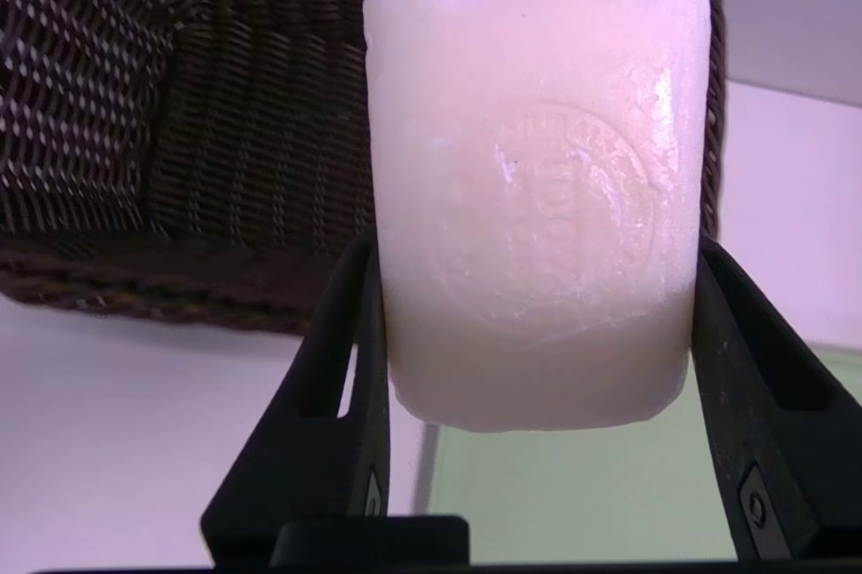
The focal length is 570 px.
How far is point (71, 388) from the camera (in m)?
0.28
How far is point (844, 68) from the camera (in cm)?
34.2
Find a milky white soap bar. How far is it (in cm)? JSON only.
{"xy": [538, 61], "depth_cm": 9.7}
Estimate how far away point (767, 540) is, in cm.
8.1
